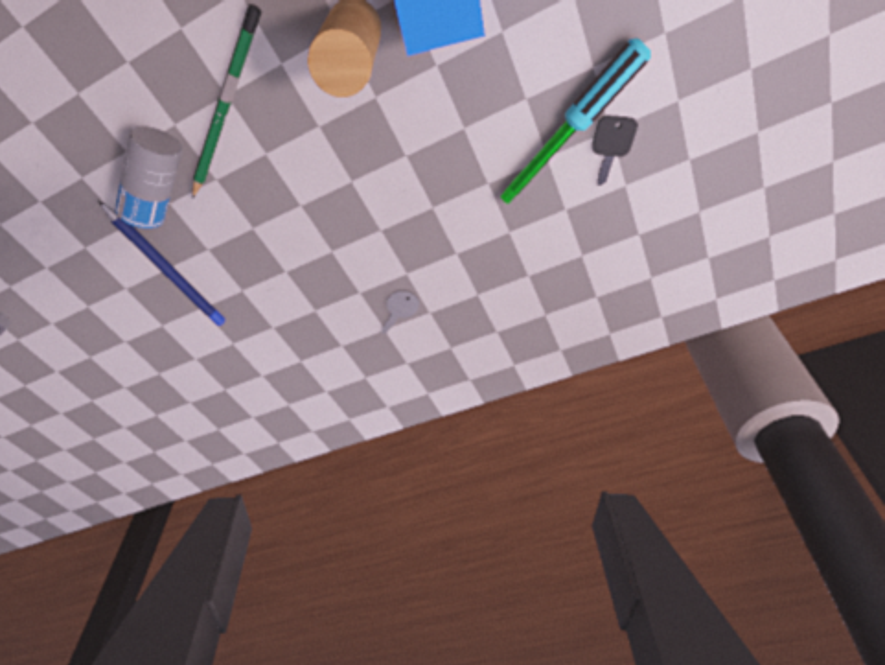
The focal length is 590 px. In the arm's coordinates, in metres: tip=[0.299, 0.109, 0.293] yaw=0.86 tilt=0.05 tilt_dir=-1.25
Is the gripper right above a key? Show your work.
Key: at (613, 140)
Spot straight below the gripper: (429, 53)
Gap right in the image ≈ 0.125 m
Gap up in the image ≈ -0.055 m
Image right, in the arm's axes = (cos(yaw), sin(yaw)) = (cos(0.86), sin(0.86)) = (0.652, 0.758)
Image up, in the arm's axes = (-sin(yaw), cos(yaw)) = (-0.758, 0.652)
Move = gap right × image right + gap up × image up = 0.125 × (0.652, 0.758) + (-0.055) × (-0.758, 0.652) = (0.123, 0.059) m
New position = tip + move = (0.299, 0.109) + (0.123, 0.059) = (0.422, 0.168) m
Length of the move = √(0.123² + 0.059²) = 0.136 m
Lined up (within 0.02 m)? 0.136 ≥ 0.02, so no
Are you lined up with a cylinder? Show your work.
Cylinder: at (344, 48)
Spot straight below the gripper: (429, 53)
Gap right in the image ≈ -0.042 m
Gap up in the image ≈ 0.022 m
Image right, in the arm's axes = (cos(yaw), sin(yaw)) = (cos(0.86), sin(0.86)) = (0.652, 0.758)
Image up, in the arm's axes = (-sin(yaw), cos(yaw)) = (-0.758, 0.652)
Move = gap right × image right + gap up × image up = -0.042 × (0.652, 0.758) + 0.022 × (-0.758, 0.652) = (-0.044, -0.017) m
New position = tip + move = (0.299, 0.109) + (-0.044, -0.017) = (0.255, 0.092) m
Length of the move = √((-0.044)² + (-0.017)²) = 0.047 m
Lined up (within 0.02 m)? 0.047 ≥ 0.02, so no
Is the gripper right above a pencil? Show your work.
Pencil: at (227, 94)
Spot straight below the gripper: (429, 53)
Gap right in the image ≈ -0.130 m
Gap up in the image ≈ -0.021 m
Image right, in the arm's axes = (cos(yaw), sin(yaw)) = (cos(0.86), sin(0.86)) = (0.652, 0.758)
Image up, in the arm's axes = (-sin(yaw), cos(yaw)) = (-0.758, 0.652)
Move = gap right × image right + gap up × image up = -0.130 × (0.652, 0.758) + (-0.021) × (-0.758, 0.652) = (-0.069, -0.112) m
New position = tip + move = (0.299, 0.109) + (-0.069, -0.112) = (0.230, -0.003) m
Length of the move = √((-0.069)² + (-0.112)²) = 0.132 m
Lined up (within 0.02 m)? 0.132 ≥ 0.02, so no
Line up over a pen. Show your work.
Pen: at (162, 266)
Spot straight below the gripper: (429, 53)
Gap right in the image ≈ -0.210 m
Gap up in the image ≈ -0.149 m
Image right, in the arm's axes = (cos(yaw), sin(yaw)) = (cos(0.86), sin(0.86)) = (0.652, 0.758)
Image up, in the arm's axes = (-sin(yaw), cos(yaw)) = (-0.758, 0.652)
Move = gap right × image right + gap up × image up = -0.210 × (0.652, 0.758) + (-0.149) × (-0.758, 0.652) = (-0.024, -0.256) m
New position = tip + move = (0.299, 0.109) + (-0.024, -0.256) = (0.275, -0.147) m
Length of the move = √((-0.024)² + (-0.256)²) = 0.257 m
Lined up to begin with (within 0.02 m)? 0.257 ≥ 0.02, so no
